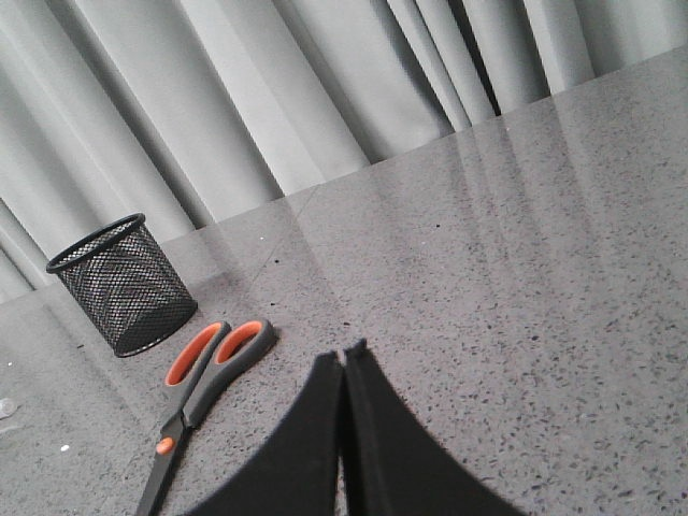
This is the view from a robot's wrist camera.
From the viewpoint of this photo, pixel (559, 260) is 30 cm away.
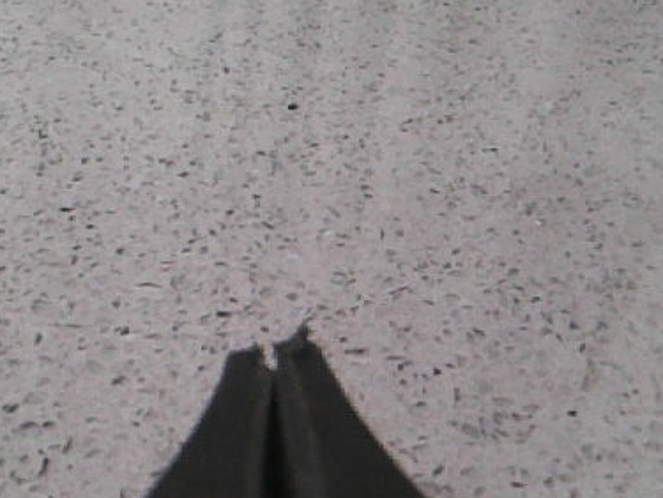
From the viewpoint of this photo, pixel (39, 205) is 20 cm away.
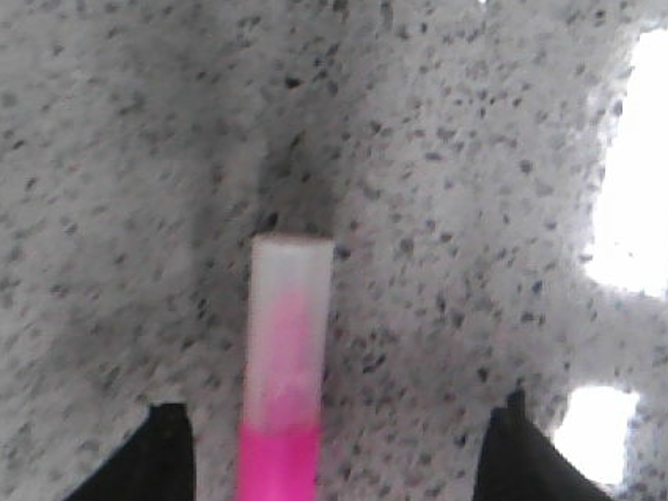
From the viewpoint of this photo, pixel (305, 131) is 15 cm away.
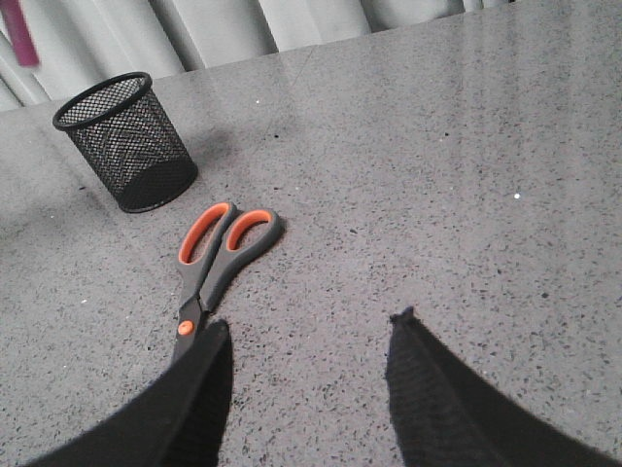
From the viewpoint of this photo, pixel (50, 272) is 40 cm away.
